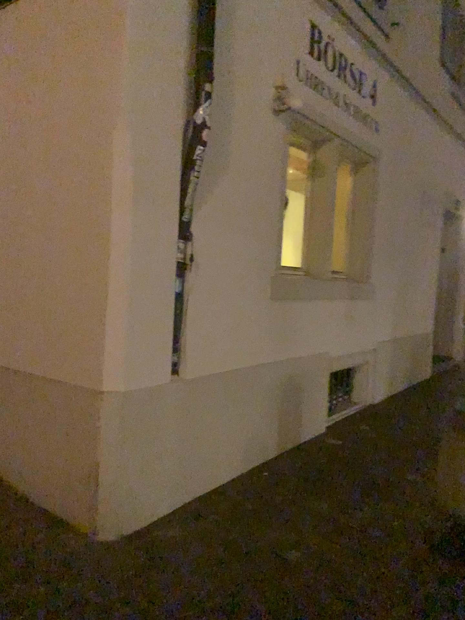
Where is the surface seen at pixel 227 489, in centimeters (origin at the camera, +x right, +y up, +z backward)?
(-3, -120, -334)

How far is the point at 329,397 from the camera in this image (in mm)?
4793

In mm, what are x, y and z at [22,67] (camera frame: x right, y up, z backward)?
(-1245, 1397, -3061)

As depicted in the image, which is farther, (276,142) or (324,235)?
(324,235)

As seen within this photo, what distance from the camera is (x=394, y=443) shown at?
14.6 feet

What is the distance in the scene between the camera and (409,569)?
8.56 feet

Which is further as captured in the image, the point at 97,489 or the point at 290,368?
the point at 290,368

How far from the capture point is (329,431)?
4.64 meters

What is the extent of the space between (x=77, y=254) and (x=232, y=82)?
1474mm

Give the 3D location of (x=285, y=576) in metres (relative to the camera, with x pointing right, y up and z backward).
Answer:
(0.26, -1.30, -2.46)

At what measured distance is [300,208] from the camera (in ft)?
15.3

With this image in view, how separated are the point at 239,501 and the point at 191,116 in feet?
7.57

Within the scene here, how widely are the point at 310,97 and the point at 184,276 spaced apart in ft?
6.59

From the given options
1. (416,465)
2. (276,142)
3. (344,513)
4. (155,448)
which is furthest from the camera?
(416,465)

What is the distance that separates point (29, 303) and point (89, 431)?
2.89ft

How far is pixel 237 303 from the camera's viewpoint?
3.44m

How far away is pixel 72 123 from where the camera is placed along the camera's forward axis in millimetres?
2775

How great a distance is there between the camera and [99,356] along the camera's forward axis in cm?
264

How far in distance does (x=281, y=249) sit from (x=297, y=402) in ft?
4.52

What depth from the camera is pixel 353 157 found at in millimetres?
4738

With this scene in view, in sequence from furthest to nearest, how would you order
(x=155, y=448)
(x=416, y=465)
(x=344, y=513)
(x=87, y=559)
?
(x=416, y=465)
(x=344, y=513)
(x=155, y=448)
(x=87, y=559)

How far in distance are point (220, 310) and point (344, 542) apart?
1.52m

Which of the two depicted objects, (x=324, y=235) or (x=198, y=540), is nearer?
(x=198, y=540)
